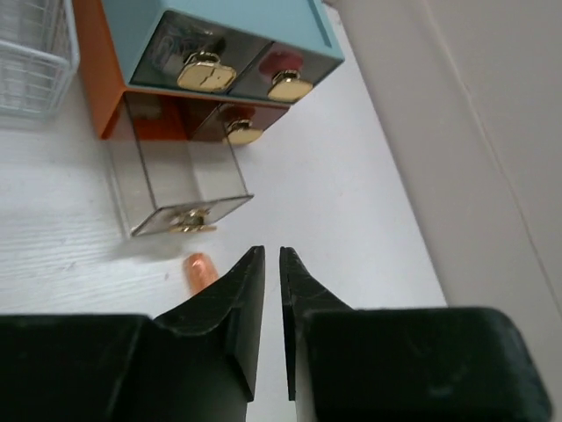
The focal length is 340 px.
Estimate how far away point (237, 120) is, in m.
0.33
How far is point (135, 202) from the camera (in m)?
0.28
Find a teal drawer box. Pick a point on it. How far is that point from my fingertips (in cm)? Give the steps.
Where the fingertips would meet: pixel (269, 253), depth ~ 14.9 cm
Teal drawer box: pixel (252, 50), depth ~ 23.7 cm
Forward = object depth - fingertip depth = 23.7 - 14.9 = 8.8 cm
Right of the fingertips ~ -1.6 cm
Down from the fingertips ~ -13.1 cm
Total distance = sqrt(forward**2 + right**2 + down**2) = sqrt(8.8**2 + (-1.6)**2 + (-13.1)**2) = 15.9 cm
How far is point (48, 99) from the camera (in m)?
0.25
